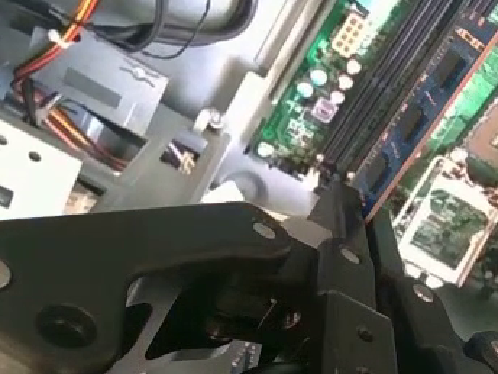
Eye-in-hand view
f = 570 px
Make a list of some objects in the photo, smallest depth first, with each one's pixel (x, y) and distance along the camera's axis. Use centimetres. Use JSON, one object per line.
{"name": "black cable", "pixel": [28, 86], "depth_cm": 25.8}
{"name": "red and yellow wire", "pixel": [55, 121], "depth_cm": 29.4}

